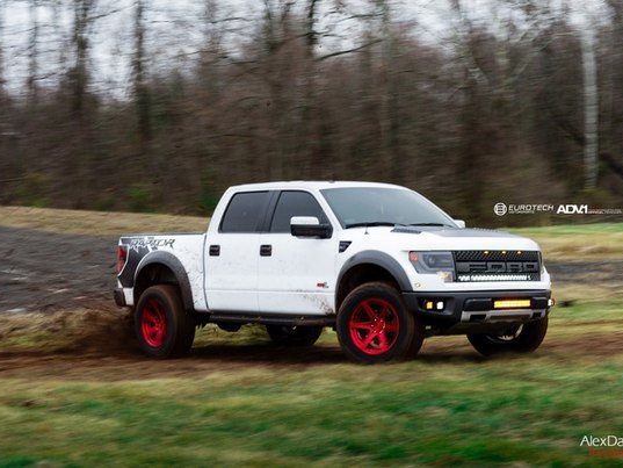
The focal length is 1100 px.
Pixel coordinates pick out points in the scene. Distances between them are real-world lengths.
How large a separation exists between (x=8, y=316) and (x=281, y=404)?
8.38 m

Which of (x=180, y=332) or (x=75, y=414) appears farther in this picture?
(x=180, y=332)

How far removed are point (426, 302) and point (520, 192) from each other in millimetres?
26010

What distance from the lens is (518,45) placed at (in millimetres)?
38742

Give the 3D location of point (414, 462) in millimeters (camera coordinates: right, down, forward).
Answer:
(577, 1276, 6155)

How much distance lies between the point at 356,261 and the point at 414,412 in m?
3.12

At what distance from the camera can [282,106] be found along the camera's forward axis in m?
38.2

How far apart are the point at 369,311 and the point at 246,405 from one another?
2.56 m

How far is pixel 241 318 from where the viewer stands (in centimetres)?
1168

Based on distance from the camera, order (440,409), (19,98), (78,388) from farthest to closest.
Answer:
(19,98) → (78,388) → (440,409)

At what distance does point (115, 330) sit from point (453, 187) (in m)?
24.2

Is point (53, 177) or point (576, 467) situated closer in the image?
point (576, 467)

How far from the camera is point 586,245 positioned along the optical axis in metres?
23.4

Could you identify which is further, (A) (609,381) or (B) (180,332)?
(B) (180,332)

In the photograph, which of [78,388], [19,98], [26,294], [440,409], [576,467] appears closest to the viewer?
[576,467]

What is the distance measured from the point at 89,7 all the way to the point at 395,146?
1293 centimetres

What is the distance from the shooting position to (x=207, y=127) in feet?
129

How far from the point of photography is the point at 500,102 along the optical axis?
37999 mm

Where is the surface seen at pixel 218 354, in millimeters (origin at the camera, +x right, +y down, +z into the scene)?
(-1075, 1397, 12785)

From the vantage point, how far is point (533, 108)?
155 ft

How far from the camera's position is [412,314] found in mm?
10077

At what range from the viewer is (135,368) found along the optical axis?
37.0 feet

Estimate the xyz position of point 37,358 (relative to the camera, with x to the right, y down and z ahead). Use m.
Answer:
(-3.08, 1.40, 12.45)
